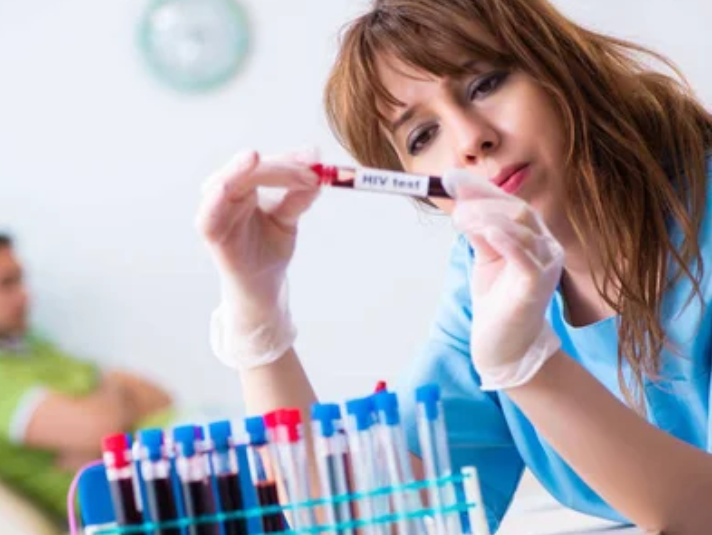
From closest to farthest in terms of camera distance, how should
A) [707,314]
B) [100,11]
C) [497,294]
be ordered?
[497,294], [707,314], [100,11]

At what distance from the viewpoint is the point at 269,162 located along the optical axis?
1.11 metres

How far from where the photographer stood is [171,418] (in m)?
4.47

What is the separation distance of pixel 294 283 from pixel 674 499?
12.5 ft

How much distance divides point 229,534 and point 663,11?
160 inches

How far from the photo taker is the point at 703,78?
4.64 m

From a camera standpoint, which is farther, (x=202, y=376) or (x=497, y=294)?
(x=202, y=376)

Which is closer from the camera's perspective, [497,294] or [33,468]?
[497,294]

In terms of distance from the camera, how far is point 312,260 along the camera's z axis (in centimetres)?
482

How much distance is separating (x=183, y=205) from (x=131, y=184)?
0.72ft

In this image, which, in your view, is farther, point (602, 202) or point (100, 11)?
point (100, 11)

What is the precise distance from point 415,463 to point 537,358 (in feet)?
0.55

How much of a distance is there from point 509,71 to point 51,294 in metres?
3.69

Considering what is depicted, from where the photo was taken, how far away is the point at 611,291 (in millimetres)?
1349

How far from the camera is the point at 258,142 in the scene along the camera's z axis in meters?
4.87

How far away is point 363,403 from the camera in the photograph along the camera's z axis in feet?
3.26

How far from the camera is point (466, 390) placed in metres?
1.44

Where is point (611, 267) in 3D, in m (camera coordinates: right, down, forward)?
(0.26, 0.00, 1.31)

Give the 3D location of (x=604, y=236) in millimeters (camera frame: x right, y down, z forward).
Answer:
(254, -32, 1315)

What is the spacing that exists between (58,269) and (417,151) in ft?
11.9

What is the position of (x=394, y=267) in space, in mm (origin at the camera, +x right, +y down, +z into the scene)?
(142, 0, 4781)

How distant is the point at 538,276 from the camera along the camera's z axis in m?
1.00

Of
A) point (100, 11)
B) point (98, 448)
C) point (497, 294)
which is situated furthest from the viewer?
point (100, 11)
